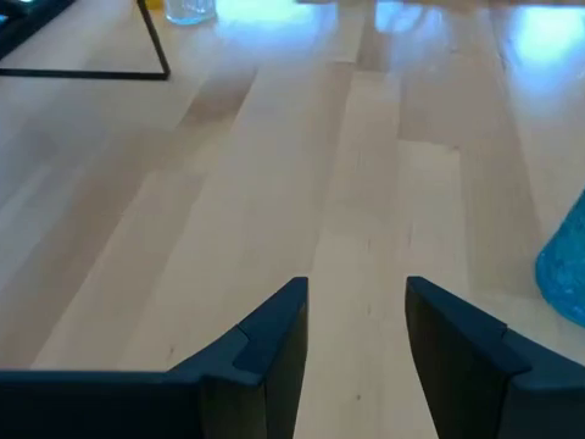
[request] Can you tell me which is farther away, pixel <90, 305> or pixel <100, 376>?
[reply] pixel <90, 305>
[request] What is the depth value of pixel <266, 37> in cm? Digits only.
[reply] 42.7
[request] Find the distance between pixel <328, 350> and pixel <266, 37>. I need it in cm. Digits only.
[reply] 34.8
[request] Tell me which of pixel <328, 350> and pixel <291, 398> sits nearer to the lens.
[reply] pixel <291, 398>
[request] I wonder if pixel <400, 284> is further away from the camera than pixel <94, 239>.
[reply] nope
